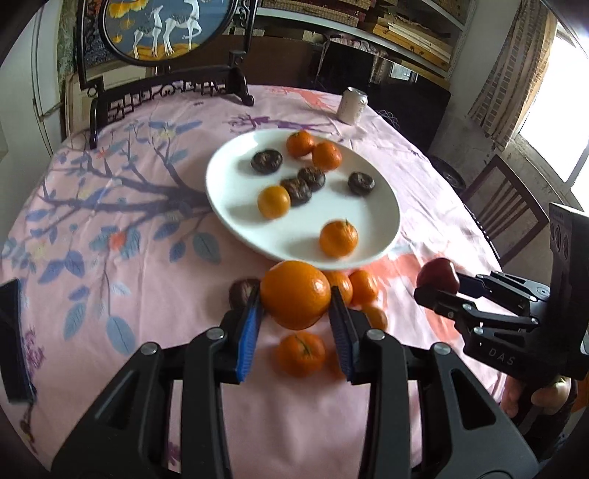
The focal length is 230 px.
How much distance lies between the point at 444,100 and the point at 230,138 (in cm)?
153.6

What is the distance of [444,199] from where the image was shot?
38.3cm

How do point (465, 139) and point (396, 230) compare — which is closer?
point (396, 230)

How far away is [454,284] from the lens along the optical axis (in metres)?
0.150

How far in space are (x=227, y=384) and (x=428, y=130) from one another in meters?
1.709

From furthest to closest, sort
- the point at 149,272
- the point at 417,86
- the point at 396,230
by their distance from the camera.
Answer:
the point at 417,86 > the point at 396,230 > the point at 149,272

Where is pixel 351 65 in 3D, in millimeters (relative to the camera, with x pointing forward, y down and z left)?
(933, -893, -305)

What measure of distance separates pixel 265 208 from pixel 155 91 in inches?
16.70

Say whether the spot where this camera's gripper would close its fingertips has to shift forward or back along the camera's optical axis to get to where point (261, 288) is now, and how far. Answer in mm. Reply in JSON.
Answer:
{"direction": "back", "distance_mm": 20}

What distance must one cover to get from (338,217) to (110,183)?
0.333 meters

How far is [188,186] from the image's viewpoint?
26.9 centimetres

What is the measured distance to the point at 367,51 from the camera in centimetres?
95.2

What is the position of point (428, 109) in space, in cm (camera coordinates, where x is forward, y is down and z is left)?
(114.9, -82.6, -89.7)

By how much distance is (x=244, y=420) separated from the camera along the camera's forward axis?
0.428ft

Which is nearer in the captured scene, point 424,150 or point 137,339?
point 137,339

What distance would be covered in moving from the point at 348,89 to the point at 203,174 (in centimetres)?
41.5

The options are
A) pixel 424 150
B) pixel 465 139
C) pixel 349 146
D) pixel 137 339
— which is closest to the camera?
pixel 137 339

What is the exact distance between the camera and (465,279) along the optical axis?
15.8 centimetres

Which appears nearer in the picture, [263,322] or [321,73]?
[263,322]

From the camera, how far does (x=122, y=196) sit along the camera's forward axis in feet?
0.776

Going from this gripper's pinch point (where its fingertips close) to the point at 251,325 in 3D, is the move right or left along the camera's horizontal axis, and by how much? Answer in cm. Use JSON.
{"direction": "left", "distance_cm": 1.7}

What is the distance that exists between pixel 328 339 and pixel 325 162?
0.238 metres

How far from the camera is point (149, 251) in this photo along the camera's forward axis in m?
0.203

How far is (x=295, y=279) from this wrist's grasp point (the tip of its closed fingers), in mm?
29

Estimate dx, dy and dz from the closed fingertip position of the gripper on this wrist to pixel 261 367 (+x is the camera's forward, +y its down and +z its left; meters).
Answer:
(0.033, 0.077, 0.027)

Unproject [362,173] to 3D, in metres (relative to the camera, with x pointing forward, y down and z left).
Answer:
(0.319, -0.089, -0.102)

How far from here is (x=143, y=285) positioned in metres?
0.179
